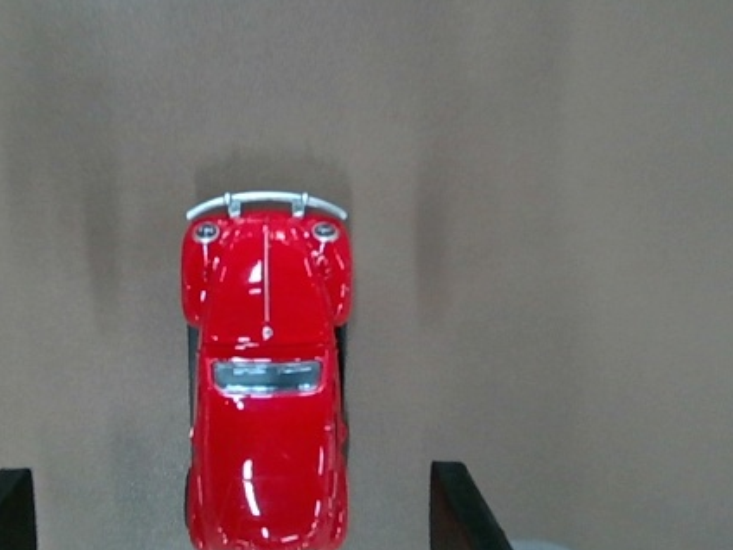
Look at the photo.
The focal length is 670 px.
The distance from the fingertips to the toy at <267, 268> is 2.1 in.
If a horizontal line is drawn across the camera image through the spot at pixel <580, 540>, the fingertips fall above it.
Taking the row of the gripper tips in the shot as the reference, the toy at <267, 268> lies above it.
